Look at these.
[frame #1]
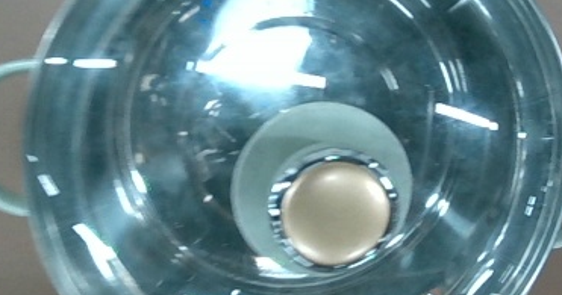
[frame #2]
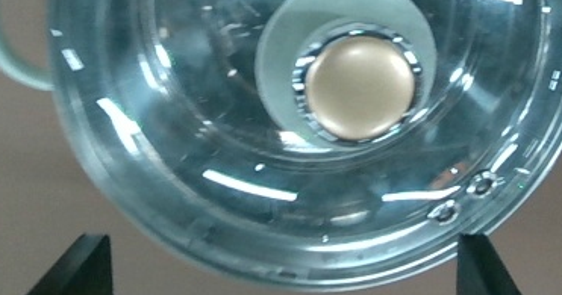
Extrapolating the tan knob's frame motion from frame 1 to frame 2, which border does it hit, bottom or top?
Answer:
top
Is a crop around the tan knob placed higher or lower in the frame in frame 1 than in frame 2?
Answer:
lower
